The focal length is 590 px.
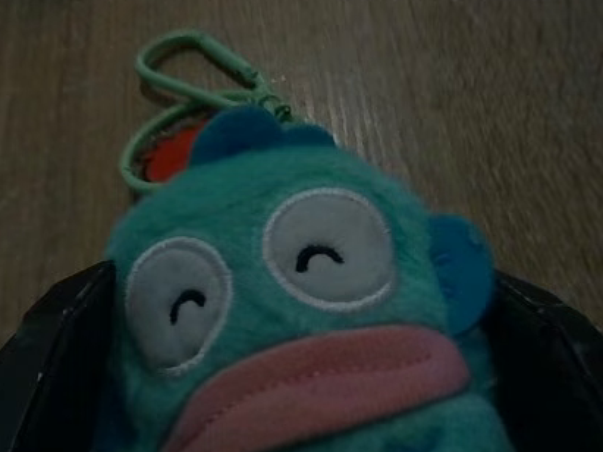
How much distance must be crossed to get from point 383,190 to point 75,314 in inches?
2.05

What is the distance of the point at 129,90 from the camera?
0.17 meters

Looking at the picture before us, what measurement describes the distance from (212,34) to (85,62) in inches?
1.58

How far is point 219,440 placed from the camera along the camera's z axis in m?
0.08

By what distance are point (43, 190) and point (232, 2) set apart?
80 mm

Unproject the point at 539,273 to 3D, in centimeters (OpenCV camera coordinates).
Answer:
(5.1, 1.0, 13.1)

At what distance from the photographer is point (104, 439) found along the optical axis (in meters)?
0.09

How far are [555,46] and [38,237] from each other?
14.3 centimetres

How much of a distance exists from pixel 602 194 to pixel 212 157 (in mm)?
88

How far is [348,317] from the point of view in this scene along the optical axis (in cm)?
8.6

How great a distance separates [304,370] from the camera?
8.1 centimetres

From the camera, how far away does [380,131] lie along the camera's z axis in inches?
5.97

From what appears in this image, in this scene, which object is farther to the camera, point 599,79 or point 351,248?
point 599,79

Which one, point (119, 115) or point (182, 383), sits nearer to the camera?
point (182, 383)

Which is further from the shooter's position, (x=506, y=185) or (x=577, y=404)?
(x=506, y=185)

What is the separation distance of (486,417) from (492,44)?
0.11 m

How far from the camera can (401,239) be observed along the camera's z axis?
9.5cm

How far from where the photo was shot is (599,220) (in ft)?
0.44

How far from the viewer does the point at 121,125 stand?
16.4 cm

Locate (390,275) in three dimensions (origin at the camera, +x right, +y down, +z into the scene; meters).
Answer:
(0.013, 0.007, 0.091)

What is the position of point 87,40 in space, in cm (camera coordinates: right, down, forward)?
(-6.7, -5.8, 18.0)
